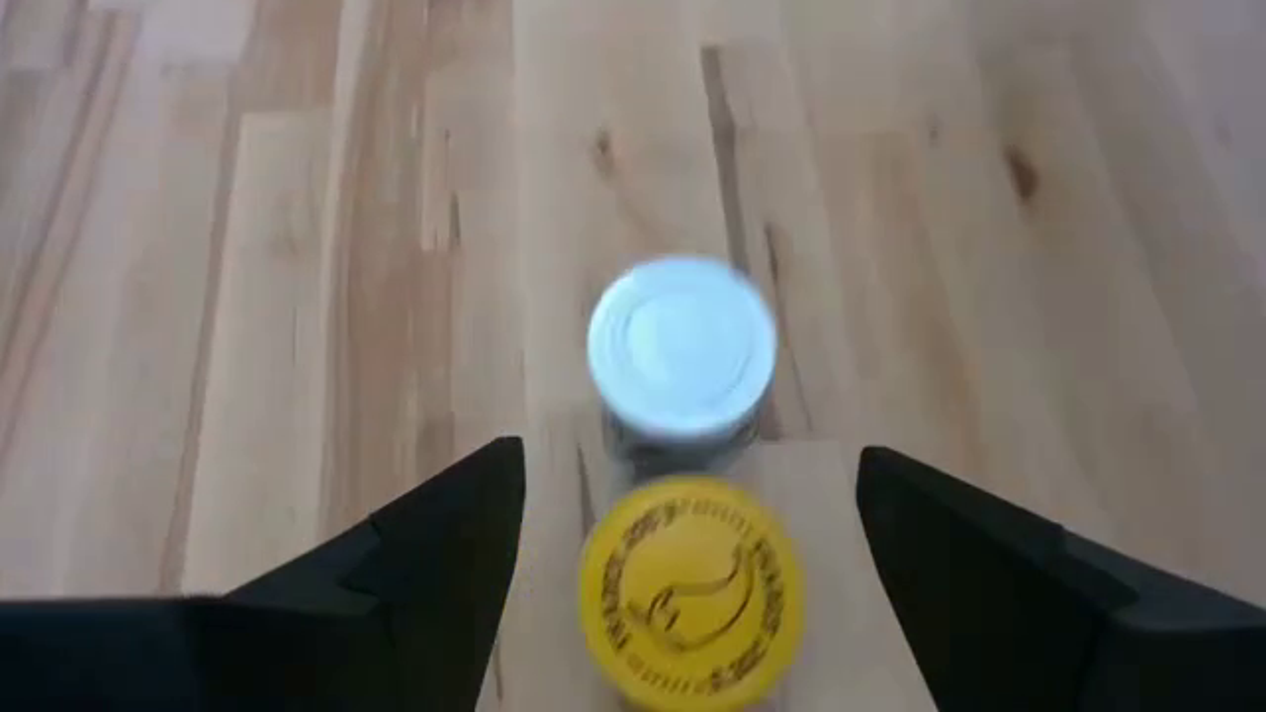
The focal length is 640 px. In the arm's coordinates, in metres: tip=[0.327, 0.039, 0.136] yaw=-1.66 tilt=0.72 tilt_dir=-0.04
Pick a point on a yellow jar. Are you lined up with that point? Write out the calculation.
Yellow jar: pixel (693, 580)
Spot straight below the gripper: (691, 499)
Offset right in the image ≈ 0.000 m
Offset up in the image ≈ -0.017 m
Image right, in the arm's axes = (cos(yaw), sin(yaw)) = (cos(-1.66), sin(-1.66)) = (-0.089, -0.996)
Image up, in the arm's axes = (-sin(yaw), cos(yaw)) = (0.996, -0.089)
Move = offset right * image right + offset up * image up = 0.000 * (-0.089, -0.996) + (-0.017) * (0.996, -0.089) = (-0.017, 0.002) m
Target = tip + move = (0.327, 0.039) + (-0.017, 0.002) = (0.310, 0.041) m
Length of the move = sqrt((-0.017)^2 + 0.002^2) = 0.017 m
Lined up (within 0.02 m)? 0.017 < 0.02, so yes
